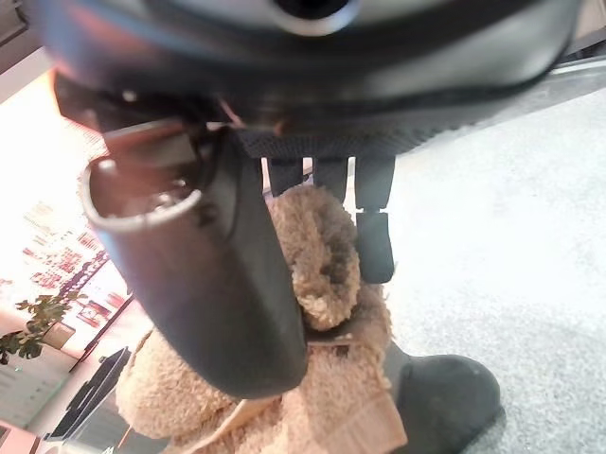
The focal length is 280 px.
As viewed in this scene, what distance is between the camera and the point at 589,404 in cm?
30.8

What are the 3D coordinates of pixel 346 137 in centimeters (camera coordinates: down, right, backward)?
(-2.3, 1.1, -6.7)

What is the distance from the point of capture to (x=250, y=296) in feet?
0.222

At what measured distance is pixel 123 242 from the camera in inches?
2.16

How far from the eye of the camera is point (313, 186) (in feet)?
0.355

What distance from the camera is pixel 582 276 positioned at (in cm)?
39.0

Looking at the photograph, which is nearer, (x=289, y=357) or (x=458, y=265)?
(x=289, y=357)

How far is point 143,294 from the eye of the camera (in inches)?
2.46

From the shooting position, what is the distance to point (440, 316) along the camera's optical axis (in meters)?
0.514

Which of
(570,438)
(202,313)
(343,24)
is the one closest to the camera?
(343,24)

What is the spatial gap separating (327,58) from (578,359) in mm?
476

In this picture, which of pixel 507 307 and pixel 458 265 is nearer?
pixel 507 307

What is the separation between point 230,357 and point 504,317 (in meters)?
0.491

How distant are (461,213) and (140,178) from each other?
698mm

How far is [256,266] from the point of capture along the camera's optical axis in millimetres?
66

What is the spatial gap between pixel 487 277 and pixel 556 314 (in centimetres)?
11.7

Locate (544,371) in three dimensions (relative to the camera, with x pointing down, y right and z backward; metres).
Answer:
(0.171, 0.306, -0.355)

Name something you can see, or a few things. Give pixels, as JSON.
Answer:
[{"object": "cloth", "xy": [322, 274]}]
